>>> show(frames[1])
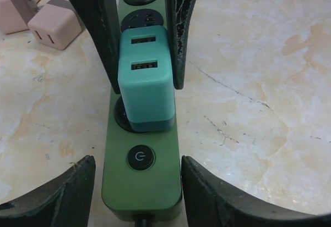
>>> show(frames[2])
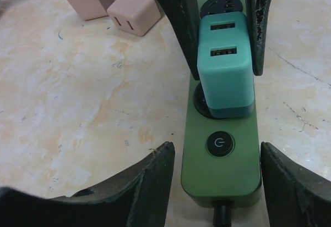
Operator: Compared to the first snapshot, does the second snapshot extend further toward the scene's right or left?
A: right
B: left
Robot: B: left
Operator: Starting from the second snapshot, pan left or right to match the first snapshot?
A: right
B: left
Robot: A: right
